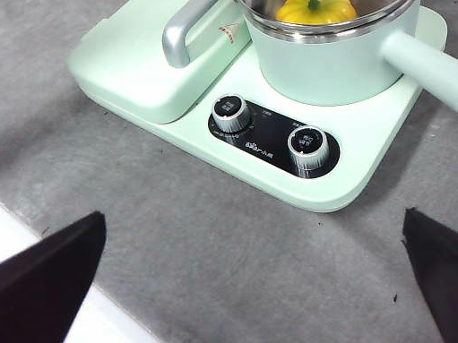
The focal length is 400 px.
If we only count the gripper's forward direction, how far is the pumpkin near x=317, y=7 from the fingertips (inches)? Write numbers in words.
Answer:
twelve inches
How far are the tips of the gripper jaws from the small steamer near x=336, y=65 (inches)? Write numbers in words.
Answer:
nine inches
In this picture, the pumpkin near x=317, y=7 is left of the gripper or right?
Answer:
right
